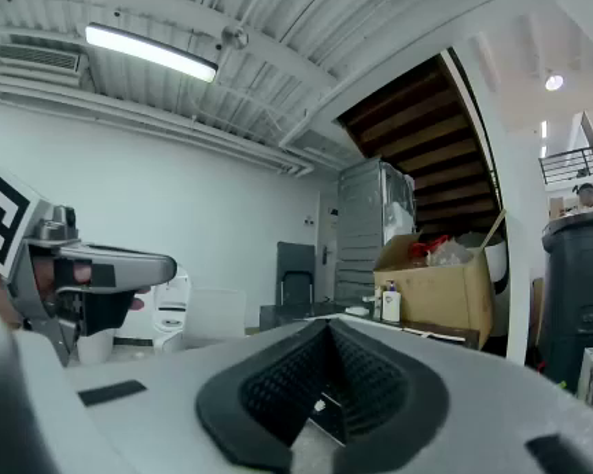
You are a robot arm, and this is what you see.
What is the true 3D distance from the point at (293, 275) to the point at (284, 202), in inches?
44.3 in
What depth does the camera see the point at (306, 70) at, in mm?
1497 mm
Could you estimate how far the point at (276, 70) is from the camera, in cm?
167.6 cm
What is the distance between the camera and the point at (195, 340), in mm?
1379 mm
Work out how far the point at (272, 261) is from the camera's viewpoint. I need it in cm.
299.7 cm
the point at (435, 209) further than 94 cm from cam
yep
